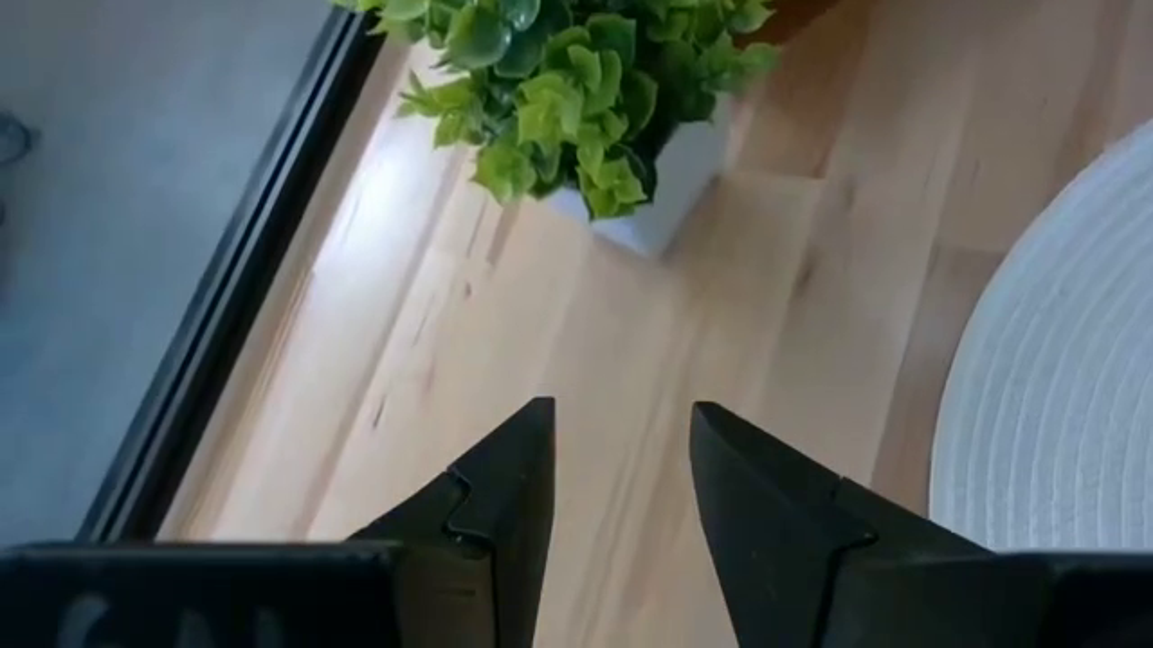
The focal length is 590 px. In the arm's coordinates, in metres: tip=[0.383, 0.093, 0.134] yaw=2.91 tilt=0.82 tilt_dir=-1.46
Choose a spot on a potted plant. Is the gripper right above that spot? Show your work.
Potted plant: pixel (575, 89)
Spot straight below the gripper: (724, 505)
Offset right in the picture ≈ -0.009 m
Offset up in the picture ≈ 0.082 m
Picture right, in the arm's axes = (cos(yaw), sin(yaw)) = (cos(2.91), sin(2.91)) = (-0.973, 0.230)
Picture up, in the arm's axes = (-sin(yaw), cos(yaw)) = (-0.230, -0.973)
Move = offset right × picture right + offset up × picture up = -0.009 × (-0.973, 0.230) + 0.082 × (-0.230, -0.973) = (-0.010, -0.082) m
Goal = tip + move = (0.383, 0.093) + (-0.010, -0.082) = (0.373, 0.011) m
Distance to move = √((-0.010)² + (-0.082)²) = 0.083 m
Lined up (within 0.02 m)? 0.083 ≥ 0.02, so no
